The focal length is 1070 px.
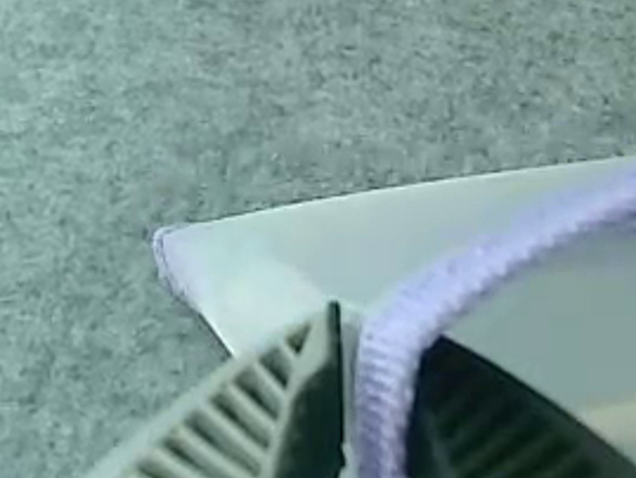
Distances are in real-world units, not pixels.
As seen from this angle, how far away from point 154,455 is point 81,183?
22.5cm

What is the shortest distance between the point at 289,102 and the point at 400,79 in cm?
3.9

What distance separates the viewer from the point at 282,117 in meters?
0.341

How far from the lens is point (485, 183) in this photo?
1.098 ft

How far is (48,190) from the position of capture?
32.1 centimetres

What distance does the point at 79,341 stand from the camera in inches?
11.78

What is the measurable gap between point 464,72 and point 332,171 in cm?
6.3

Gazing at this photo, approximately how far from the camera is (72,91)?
33.9 cm

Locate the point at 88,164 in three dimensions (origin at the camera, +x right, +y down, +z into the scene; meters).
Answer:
(-0.068, -0.022, 0.327)

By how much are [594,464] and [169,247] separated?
0.224m

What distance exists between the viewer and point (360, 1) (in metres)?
0.369

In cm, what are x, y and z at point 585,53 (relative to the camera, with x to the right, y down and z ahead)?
(9.4, -6.6, 36.8)

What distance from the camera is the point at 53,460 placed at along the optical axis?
0.283 meters

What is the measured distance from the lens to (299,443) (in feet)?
0.367

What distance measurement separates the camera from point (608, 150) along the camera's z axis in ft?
1.141

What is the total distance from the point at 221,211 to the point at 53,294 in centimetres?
5.2

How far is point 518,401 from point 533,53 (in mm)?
269

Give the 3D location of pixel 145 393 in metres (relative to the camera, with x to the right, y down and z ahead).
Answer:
(-0.045, 0.041, 0.294)
